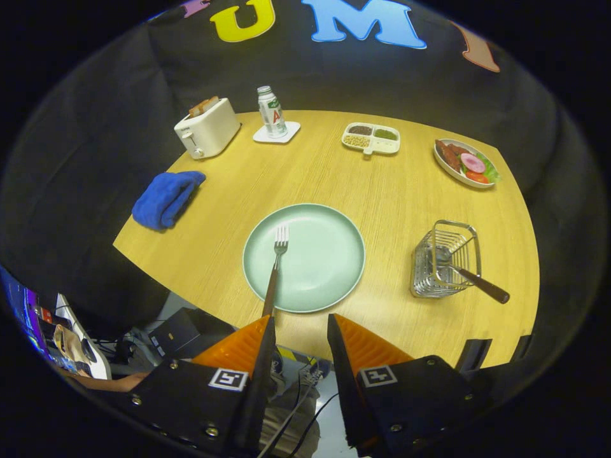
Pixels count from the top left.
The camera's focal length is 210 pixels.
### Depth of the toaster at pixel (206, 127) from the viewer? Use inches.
About 19.3 inches from the camera.

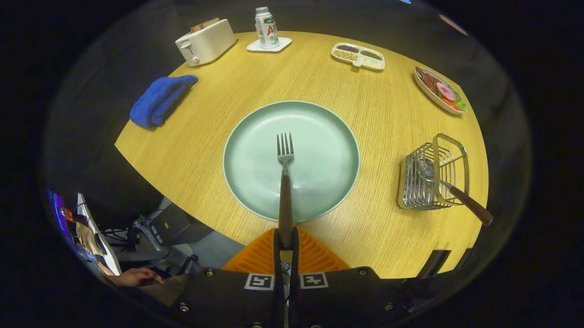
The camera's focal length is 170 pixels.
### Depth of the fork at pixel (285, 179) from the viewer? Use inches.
About 8.2 inches from the camera.

